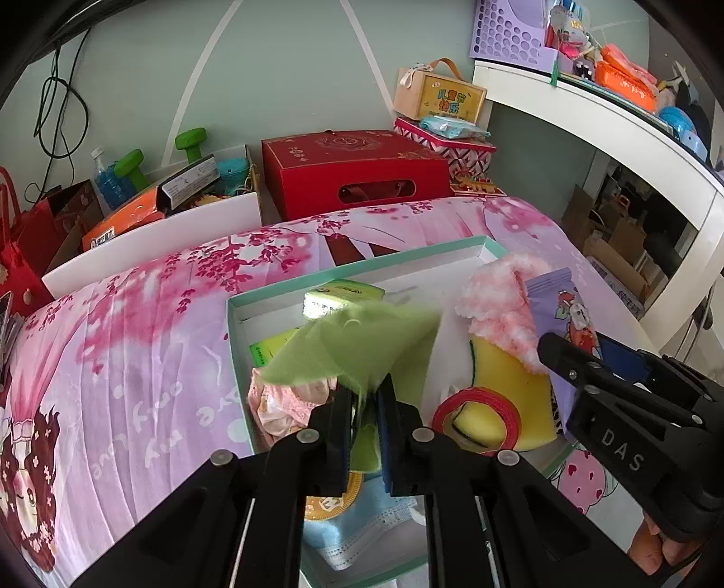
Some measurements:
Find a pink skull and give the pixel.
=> pink skull not visible
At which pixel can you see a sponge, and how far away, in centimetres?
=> <507, 385>, 17 centimetres
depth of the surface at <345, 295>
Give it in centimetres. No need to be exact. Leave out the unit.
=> 20
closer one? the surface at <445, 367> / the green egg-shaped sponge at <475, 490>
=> not in the image
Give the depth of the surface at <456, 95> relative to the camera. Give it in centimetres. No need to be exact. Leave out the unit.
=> 50
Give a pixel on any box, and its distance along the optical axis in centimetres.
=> <362, 267>, 26 centimetres
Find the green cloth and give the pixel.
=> <358, 348>
